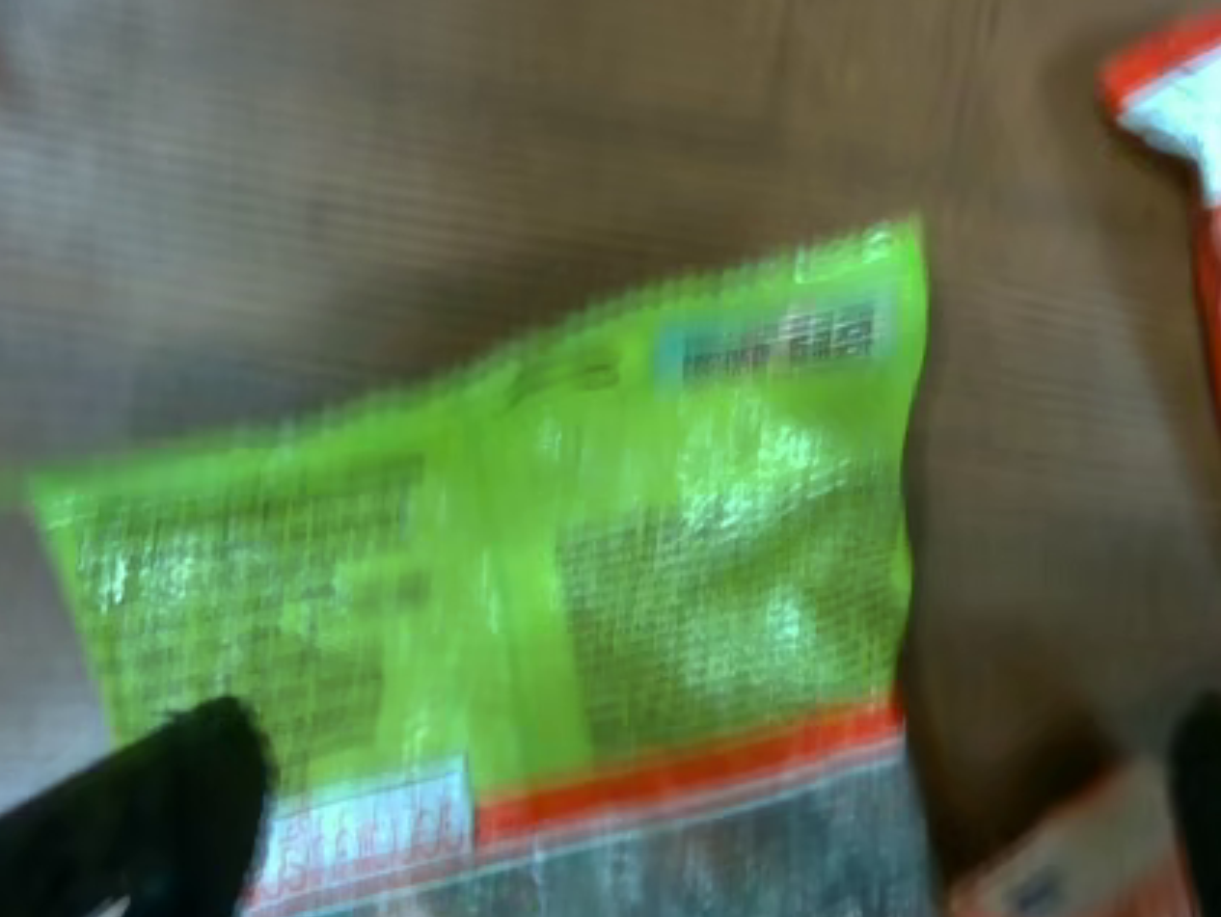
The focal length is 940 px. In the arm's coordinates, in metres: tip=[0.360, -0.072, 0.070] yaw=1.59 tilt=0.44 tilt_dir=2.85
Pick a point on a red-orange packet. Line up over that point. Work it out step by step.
Red-orange packet: at (1196, 91)
Going straight down, the gripper lands at: (667, 606)
Gap right in the image ≈ 0.101 m
Gap up in the image ≈ 0.093 m
Image right, in the arm's axes = (cos(yaw), sin(yaw)) = (cos(1.59), sin(1.59)) = (-0.019, 1.000)
Image up, in the arm's axes = (-sin(yaw), cos(yaw)) = (-1.000, -0.019)
Move = gap right * image right + gap up * image up = 0.101 * (-0.019, 1.000) + 0.093 * (-1.000, -0.019) = (-0.095, 0.099) m
New position = tip + move = (0.360, -0.072) + (-0.095, 0.099) = (0.265, 0.027) m
Length of the move = sqrt((-0.095)^2 + 0.099^2) = 0.137 m
Lined up before the move (within 0.02 m)? 0.137 >= 0.02, so no
